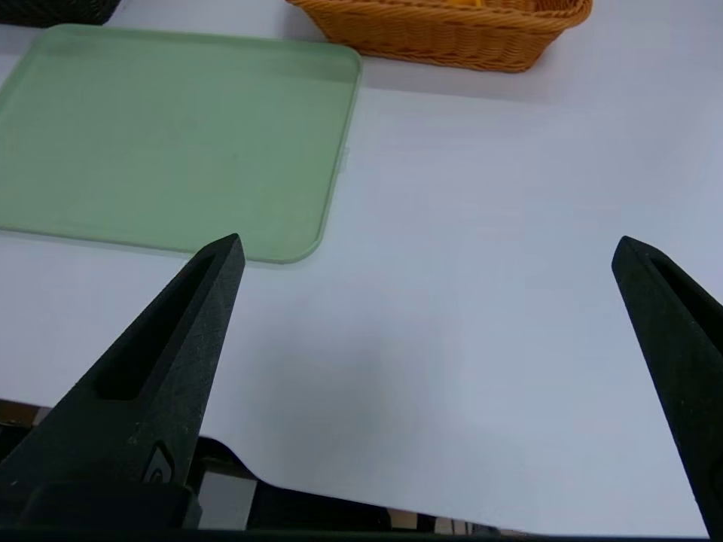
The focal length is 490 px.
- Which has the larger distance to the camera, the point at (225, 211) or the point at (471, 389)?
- the point at (225, 211)
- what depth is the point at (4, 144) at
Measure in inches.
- 20.1 in
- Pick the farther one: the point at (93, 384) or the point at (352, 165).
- the point at (352, 165)
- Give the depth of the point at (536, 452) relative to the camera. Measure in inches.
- 13.5 in
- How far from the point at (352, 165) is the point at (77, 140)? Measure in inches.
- 11.2 in
